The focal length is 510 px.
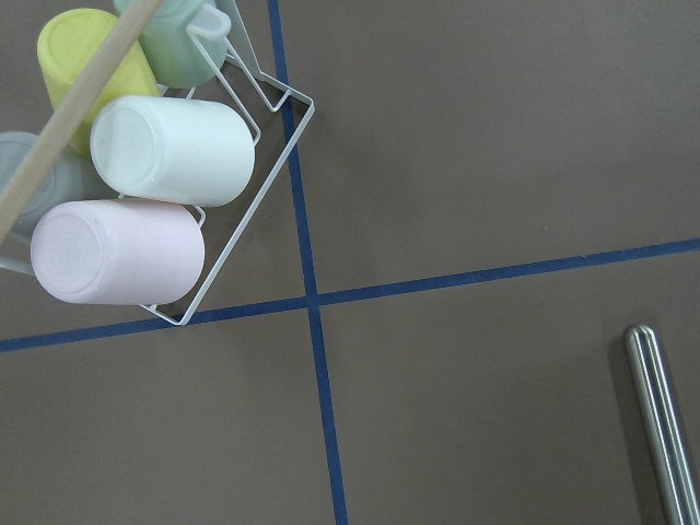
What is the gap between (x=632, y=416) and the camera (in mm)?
412

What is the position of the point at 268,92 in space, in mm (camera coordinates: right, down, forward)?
(-74, -156, 459)

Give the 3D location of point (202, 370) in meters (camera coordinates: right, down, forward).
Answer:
(-0.123, 0.088, 0.425)

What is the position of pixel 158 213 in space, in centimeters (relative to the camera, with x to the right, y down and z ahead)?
(-12.0, -3.2, 31.8)

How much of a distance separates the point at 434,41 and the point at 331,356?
0.977 feet

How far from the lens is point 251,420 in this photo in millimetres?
418

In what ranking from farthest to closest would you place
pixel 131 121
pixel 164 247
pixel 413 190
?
pixel 413 190, pixel 164 247, pixel 131 121

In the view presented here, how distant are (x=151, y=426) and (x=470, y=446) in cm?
26.2

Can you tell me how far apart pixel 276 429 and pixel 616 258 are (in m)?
0.32

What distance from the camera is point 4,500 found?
1.357 ft

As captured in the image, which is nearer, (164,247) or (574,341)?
(164,247)

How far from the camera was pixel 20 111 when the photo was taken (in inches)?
18.28

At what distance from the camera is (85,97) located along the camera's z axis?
28.4cm

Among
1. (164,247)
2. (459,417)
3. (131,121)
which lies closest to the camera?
(131,121)

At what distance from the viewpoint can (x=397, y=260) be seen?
1.428ft

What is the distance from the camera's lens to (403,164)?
448 mm

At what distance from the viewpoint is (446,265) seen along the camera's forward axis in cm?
43.4

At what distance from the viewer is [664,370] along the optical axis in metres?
0.40

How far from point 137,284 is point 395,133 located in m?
0.26

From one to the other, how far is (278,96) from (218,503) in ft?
1.15

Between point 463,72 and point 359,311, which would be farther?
point 463,72

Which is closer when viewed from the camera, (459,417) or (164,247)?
(164,247)

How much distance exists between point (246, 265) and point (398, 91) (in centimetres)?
20.6
